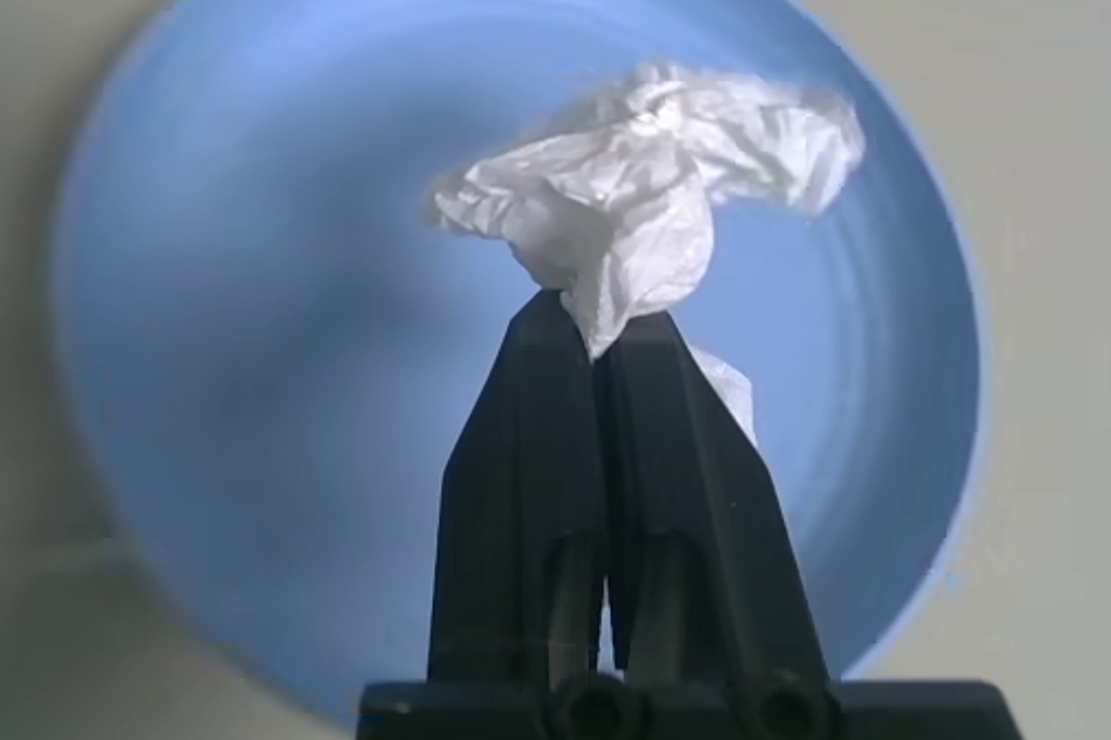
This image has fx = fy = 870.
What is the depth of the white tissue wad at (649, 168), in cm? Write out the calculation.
True size ~ 2.9 cm
Edges: (599, 92), (710, 261)
Size in the image = sqrt((710 - 599)**2 + (261 - 92)**2) = 202 px
Depth = focal length * true size / size in the image = 870 * 2.9 / 202 = 12.5 cm
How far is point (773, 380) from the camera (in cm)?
20.9
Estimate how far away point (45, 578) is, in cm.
16.9
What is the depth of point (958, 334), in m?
0.20
